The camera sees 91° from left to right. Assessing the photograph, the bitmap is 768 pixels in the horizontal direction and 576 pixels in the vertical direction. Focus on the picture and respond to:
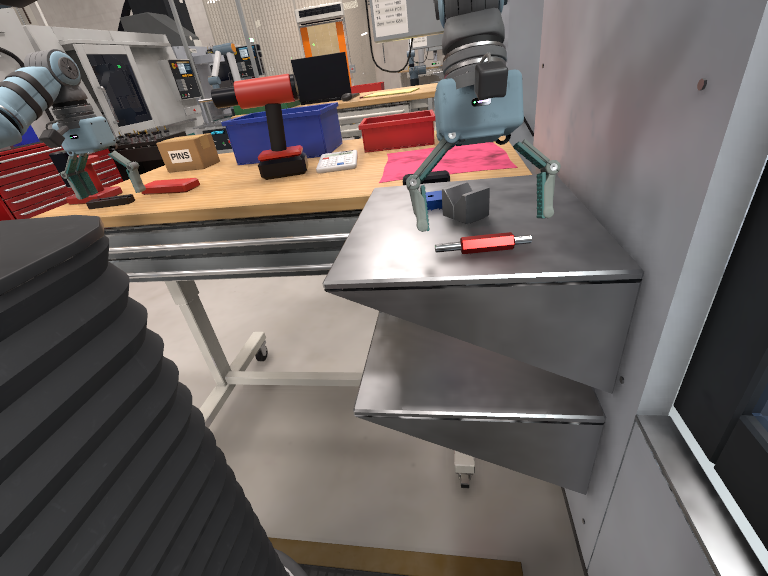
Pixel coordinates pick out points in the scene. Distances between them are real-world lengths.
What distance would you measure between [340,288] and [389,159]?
631mm

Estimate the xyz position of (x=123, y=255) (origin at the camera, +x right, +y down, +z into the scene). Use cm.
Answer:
(-61.7, -7.7, 89.2)

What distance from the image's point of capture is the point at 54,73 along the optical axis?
2.182 feet

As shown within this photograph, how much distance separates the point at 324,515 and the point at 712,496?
3.690ft

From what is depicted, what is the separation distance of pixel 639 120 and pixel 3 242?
0.629 m

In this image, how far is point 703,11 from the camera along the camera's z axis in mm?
271

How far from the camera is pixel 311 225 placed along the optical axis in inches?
30.77

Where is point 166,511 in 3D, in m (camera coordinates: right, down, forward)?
(-0.262, 0.269, 0.454)

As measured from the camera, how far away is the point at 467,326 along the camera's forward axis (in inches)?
16.82

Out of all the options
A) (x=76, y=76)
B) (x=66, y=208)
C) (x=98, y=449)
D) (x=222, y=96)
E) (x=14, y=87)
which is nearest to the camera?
(x=98, y=449)

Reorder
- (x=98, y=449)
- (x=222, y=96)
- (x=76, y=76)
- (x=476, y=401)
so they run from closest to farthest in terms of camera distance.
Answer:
(x=98, y=449)
(x=476, y=401)
(x=76, y=76)
(x=222, y=96)

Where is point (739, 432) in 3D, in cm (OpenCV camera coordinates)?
(28.2, 11.5, 29.9)

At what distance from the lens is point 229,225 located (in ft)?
2.693

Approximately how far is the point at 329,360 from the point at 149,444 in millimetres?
1402

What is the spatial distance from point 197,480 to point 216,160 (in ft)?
3.412

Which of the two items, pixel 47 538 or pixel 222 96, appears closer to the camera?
pixel 47 538

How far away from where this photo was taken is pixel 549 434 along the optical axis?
0.500m

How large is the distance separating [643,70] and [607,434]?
1.339 feet

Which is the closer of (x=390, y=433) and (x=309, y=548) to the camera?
(x=309, y=548)

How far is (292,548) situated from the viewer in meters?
1.109

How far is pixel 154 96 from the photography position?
4928 millimetres

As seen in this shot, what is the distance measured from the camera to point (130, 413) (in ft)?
1.338

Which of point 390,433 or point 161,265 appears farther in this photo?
point 390,433
